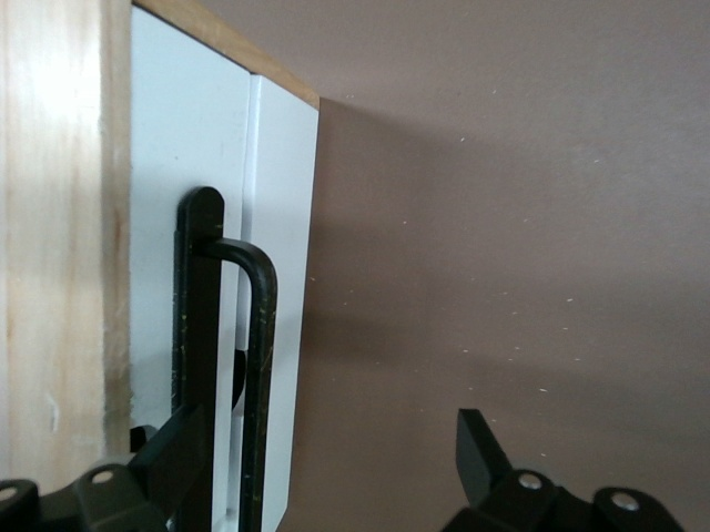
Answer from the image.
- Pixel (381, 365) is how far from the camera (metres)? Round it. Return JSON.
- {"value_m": 0.34}
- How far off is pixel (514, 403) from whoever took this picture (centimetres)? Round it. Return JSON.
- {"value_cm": 32}
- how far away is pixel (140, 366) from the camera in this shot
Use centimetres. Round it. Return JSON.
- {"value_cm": 15}
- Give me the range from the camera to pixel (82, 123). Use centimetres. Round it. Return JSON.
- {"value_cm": 12}
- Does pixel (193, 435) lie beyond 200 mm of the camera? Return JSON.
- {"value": false}
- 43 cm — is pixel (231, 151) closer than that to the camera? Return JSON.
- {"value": true}
